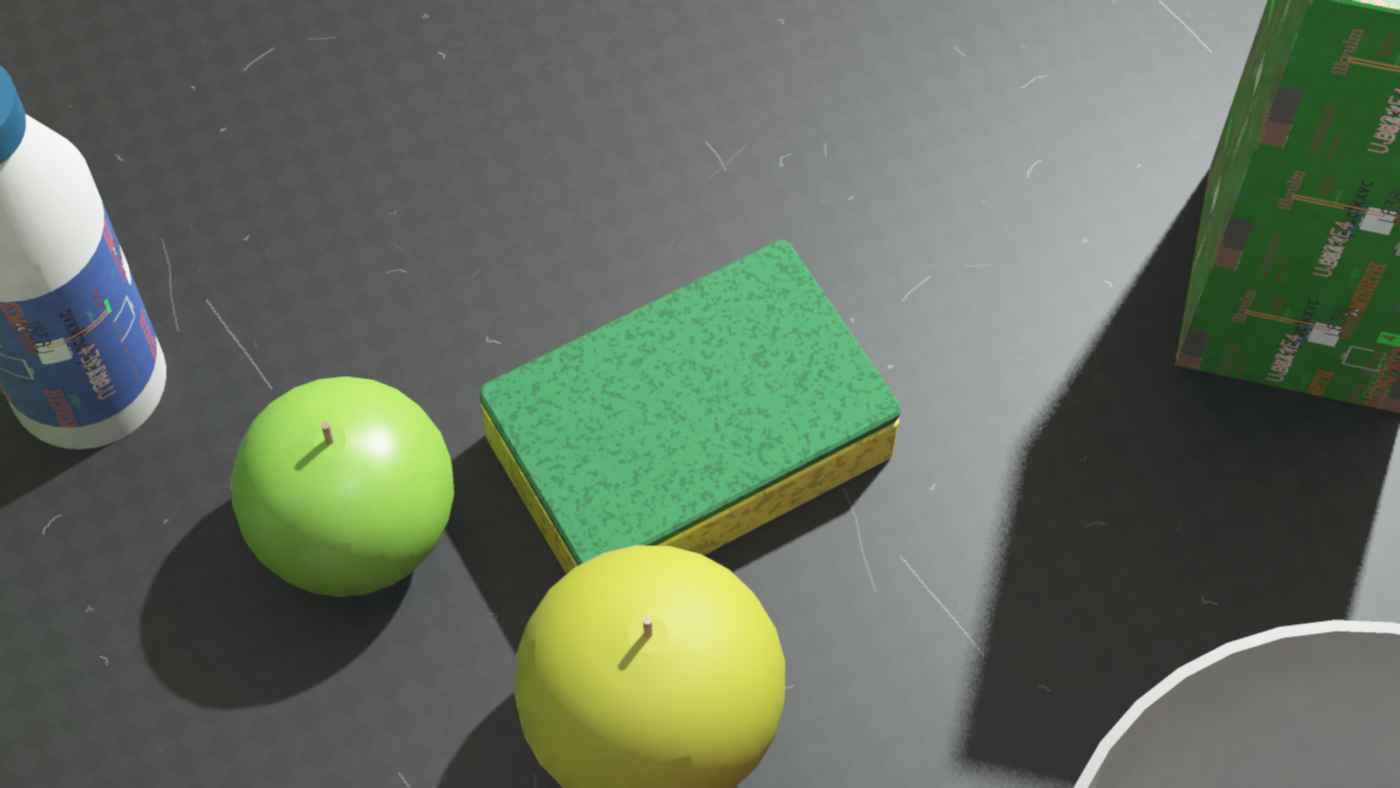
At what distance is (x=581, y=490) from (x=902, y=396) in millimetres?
115

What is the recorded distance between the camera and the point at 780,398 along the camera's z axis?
0.74 metres

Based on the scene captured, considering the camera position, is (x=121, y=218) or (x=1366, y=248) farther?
(x=121, y=218)

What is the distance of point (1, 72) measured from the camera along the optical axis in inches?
25.22

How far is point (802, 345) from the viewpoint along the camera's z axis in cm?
74.4

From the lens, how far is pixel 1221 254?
71.5 cm

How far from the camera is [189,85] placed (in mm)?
827

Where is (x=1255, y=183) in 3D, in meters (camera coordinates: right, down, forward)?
(0.156, -0.059, 0.680)

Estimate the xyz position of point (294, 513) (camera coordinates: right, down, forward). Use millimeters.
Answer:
(-116, 34, 693)

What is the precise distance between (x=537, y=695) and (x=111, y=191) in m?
0.26

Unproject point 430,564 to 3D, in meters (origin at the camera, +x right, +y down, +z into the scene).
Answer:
(-0.083, 0.052, 0.744)

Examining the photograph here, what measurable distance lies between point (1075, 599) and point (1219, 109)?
190 millimetres

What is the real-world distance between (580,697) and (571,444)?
0.10 meters

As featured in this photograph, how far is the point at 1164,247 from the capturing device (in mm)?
798

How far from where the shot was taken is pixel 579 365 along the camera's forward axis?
74.1cm

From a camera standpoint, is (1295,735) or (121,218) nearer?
(1295,735)

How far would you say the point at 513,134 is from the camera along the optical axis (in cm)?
81.8

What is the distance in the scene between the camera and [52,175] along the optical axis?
0.66 metres

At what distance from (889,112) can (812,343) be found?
0.12 m
